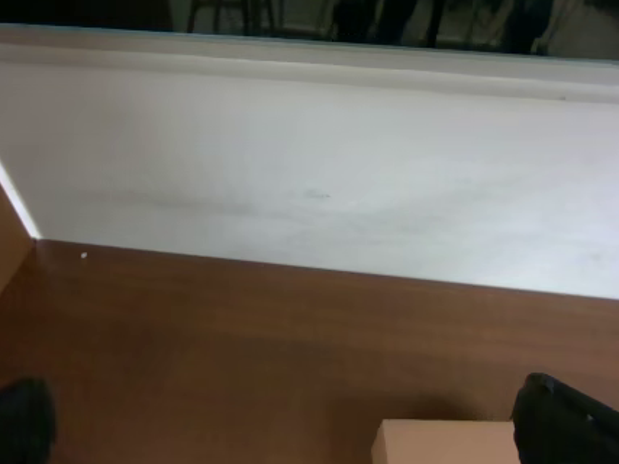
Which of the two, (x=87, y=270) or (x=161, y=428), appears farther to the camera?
(x=87, y=270)

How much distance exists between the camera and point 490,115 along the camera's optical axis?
0.599m

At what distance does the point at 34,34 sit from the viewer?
0.589 meters

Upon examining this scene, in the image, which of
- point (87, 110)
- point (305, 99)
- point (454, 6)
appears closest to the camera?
point (454, 6)

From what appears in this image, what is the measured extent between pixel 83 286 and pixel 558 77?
0.779 meters

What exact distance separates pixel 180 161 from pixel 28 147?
9.72 inches

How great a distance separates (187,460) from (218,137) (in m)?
0.441

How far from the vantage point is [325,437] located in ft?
2.110

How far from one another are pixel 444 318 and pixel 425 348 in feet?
0.233

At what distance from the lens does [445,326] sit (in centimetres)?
77.7

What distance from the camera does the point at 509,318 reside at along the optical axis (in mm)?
794

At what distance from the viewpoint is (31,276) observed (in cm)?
81.5

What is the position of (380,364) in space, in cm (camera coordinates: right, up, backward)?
(10.8, -20.2, -72.3)

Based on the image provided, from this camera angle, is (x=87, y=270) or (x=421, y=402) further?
(x=87, y=270)

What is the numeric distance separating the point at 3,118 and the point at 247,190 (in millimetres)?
378

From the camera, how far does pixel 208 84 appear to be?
1.986ft

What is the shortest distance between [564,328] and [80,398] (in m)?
0.763

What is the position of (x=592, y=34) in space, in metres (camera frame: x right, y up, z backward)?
(0.327, 0.229, -0.554)

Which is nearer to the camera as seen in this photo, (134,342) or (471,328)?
(134,342)

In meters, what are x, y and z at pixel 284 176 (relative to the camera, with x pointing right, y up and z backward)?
(-0.038, 0.084, -0.707)

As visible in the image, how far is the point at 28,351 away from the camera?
2.334ft

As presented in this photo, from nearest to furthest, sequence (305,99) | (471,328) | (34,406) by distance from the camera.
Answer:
(34,406), (305,99), (471,328)

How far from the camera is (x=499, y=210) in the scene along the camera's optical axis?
0.713m
